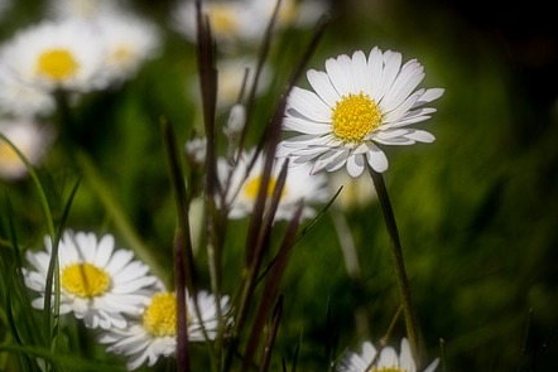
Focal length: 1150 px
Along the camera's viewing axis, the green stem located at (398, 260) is 16.3 cm out.
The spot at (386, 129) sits 16.5 cm from the camera.
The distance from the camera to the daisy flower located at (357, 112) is 16.8 cm.
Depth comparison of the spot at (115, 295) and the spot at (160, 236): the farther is the spot at (160, 236).
